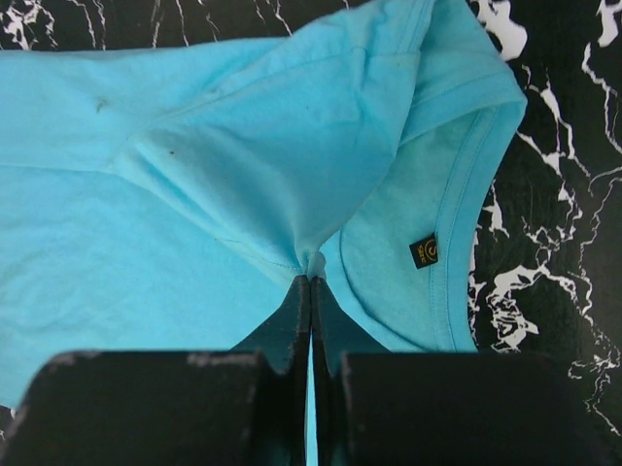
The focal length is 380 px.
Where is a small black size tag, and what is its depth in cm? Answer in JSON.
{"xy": [424, 251], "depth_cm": 22.9}
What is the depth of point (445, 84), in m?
0.21
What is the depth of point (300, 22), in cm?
23.5
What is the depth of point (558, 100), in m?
0.20
